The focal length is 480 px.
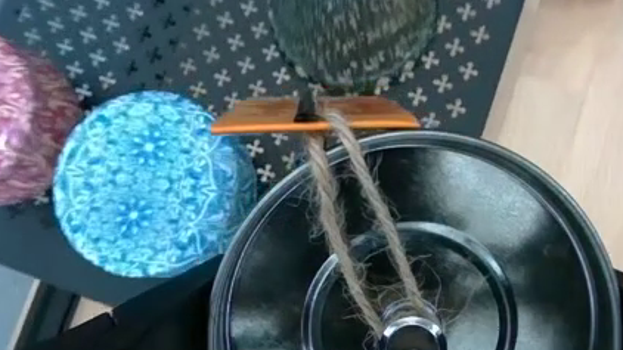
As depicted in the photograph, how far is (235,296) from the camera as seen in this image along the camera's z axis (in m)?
0.089

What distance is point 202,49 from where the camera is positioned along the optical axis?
0.211 meters

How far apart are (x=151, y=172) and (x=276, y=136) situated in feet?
0.183

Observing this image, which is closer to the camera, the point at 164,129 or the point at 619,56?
the point at 164,129

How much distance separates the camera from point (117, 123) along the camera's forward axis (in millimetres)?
166

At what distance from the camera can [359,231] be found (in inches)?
3.56

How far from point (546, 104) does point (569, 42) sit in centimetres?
4.8

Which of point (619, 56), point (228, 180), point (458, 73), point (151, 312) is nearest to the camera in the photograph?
point (151, 312)

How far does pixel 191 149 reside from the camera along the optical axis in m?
0.160

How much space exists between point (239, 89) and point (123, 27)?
61 mm

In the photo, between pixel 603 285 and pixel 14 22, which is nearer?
pixel 603 285

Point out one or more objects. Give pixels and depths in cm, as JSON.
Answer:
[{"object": "silver holder", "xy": [411, 322], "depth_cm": 8.0}]

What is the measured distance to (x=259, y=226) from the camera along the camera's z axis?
8.9 cm

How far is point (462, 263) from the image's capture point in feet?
0.296

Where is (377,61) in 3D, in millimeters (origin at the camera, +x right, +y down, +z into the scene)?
(27, -45, 191)

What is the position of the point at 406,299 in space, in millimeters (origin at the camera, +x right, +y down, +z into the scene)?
(17, 22, 84)

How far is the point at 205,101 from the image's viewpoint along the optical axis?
20.7 centimetres

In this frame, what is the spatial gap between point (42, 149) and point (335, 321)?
0.458 ft
